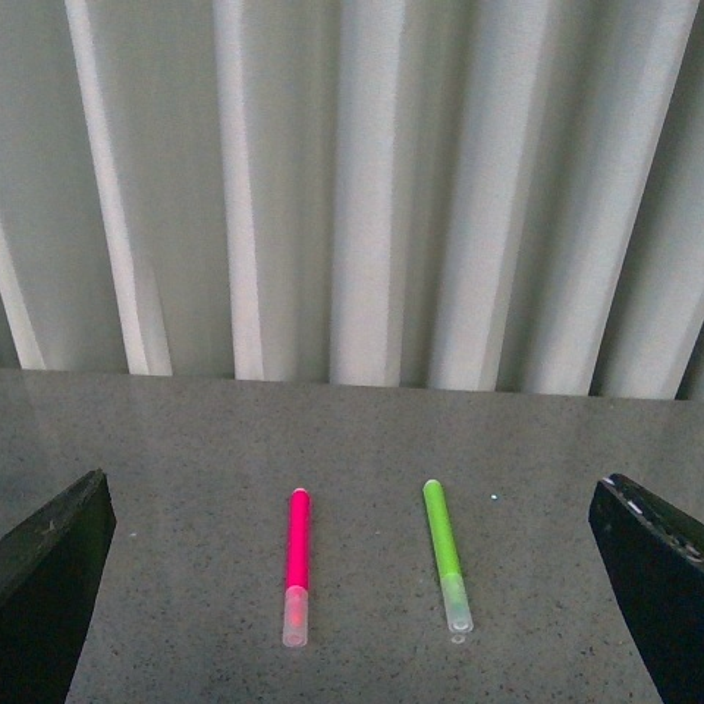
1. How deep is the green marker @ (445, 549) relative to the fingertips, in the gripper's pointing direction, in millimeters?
224 mm
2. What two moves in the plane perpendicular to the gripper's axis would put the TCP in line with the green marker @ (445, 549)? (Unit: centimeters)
Right: 10.2 cm; down: 26.4 cm
